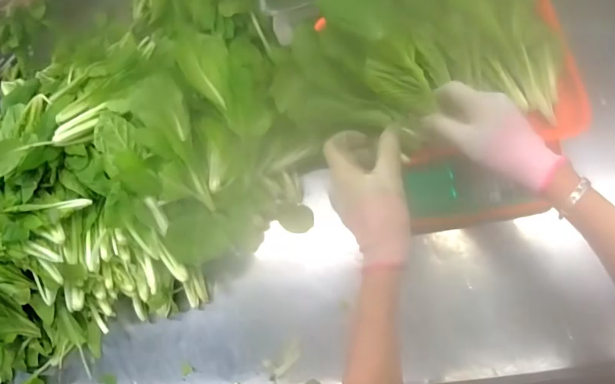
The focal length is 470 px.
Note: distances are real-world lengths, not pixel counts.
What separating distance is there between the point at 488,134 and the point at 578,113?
0.520 ft

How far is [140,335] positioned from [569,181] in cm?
61.6

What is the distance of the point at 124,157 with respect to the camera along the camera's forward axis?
0.616 metres

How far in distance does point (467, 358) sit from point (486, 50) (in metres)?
0.355

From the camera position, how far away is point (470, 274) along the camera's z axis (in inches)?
21.82

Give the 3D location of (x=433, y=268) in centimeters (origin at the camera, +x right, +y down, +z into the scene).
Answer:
(15.5, 9.2, 55.8)

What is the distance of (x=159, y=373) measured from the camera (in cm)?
63.7

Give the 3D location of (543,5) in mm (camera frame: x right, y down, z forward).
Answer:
(264, -234, 475)

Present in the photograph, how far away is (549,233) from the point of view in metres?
0.574

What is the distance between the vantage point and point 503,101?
1.321 feet

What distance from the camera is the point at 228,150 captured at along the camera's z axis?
2.080 ft

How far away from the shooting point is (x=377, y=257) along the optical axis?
0.418 m

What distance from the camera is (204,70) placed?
61.7cm

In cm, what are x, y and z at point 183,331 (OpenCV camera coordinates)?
(-18.5, 19.6, 64.7)

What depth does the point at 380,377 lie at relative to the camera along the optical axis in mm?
393
